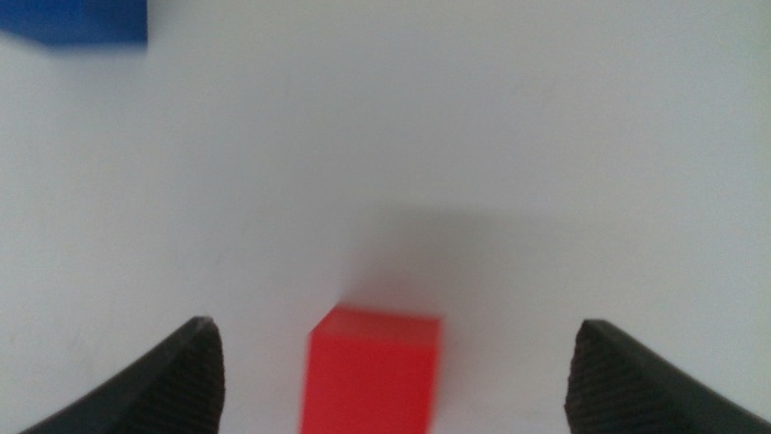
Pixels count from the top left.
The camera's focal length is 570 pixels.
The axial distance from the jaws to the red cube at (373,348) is 7.2cm.
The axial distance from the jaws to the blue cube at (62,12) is 12.9cm.
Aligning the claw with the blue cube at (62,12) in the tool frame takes 12.1cm left and 6.4cm up.
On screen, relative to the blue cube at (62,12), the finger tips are lower.
